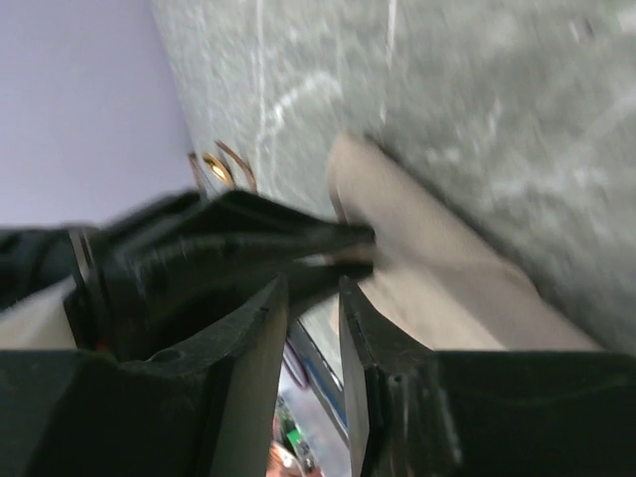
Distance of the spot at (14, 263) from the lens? Close to 16.0 centimetres.
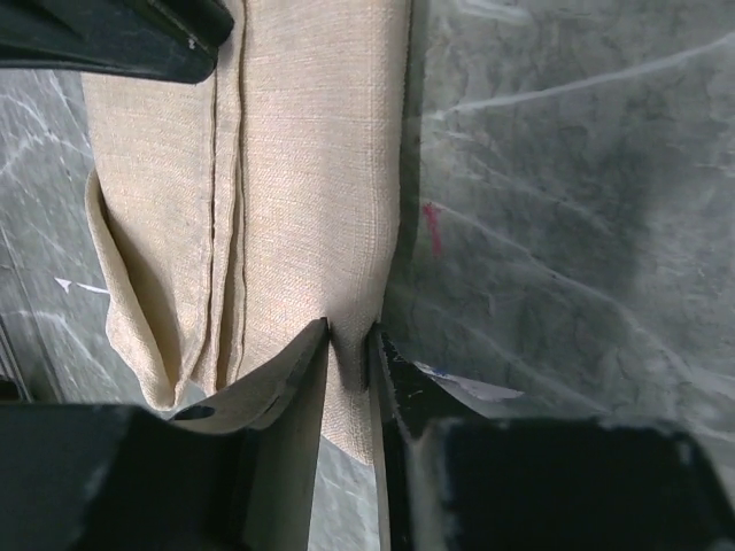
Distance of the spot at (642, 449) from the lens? Close to 3.2 centimetres.
